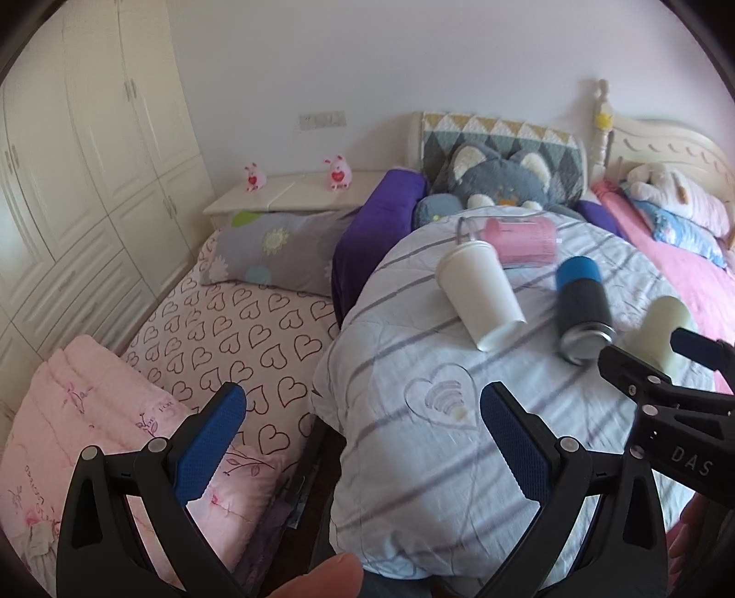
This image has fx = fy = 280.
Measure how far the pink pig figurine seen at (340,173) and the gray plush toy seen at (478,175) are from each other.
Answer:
601 millimetres
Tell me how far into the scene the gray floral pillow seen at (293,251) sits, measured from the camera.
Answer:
988 millimetres
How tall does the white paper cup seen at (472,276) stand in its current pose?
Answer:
65 millimetres
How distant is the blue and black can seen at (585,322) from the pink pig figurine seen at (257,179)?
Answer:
1551 millimetres
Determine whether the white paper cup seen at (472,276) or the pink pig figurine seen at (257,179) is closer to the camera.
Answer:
the white paper cup
